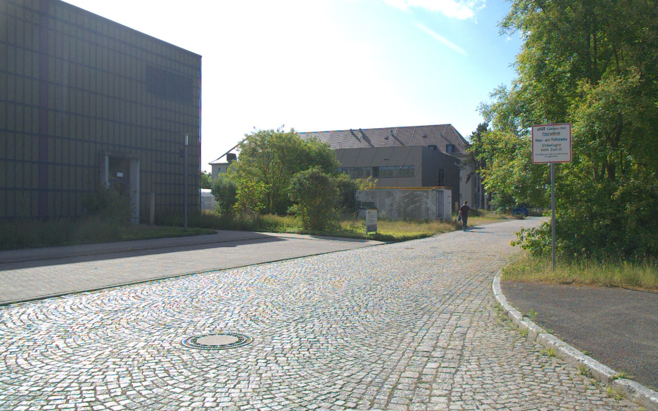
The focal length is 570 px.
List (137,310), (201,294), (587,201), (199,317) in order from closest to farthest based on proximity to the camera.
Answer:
(199,317) → (137,310) → (201,294) → (587,201)

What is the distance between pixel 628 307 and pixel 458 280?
3.94 meters

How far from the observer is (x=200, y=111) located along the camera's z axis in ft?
120

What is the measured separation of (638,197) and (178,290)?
33.6ft

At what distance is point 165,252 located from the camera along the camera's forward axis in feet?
56.2

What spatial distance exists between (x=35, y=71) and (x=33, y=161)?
12.5 ft

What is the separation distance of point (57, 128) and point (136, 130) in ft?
16.9

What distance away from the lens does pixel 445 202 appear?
4199 cm

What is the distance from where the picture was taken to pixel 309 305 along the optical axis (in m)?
8.47

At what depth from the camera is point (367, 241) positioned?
79.4ft

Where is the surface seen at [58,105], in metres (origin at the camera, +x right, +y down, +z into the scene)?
(-12.63, -4.43, 26.78)

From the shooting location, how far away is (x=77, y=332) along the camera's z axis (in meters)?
6.61

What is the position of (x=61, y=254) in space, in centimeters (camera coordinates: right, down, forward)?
(-714, 125, 1534)

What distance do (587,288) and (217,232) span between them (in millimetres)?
18816

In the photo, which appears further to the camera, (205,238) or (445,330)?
(205,238)

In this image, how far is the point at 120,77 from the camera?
30.3 m

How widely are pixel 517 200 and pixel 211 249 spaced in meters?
9.36

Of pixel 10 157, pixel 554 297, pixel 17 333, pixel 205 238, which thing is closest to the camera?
pixel 17 333

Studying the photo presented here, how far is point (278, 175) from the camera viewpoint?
44174 mm

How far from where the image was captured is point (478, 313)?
8.00m

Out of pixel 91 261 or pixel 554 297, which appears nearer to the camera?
pixel 554 297

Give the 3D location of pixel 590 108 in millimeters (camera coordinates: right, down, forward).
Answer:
(5390, -1915, 11706)

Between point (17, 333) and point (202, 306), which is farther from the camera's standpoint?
point (202, 306)
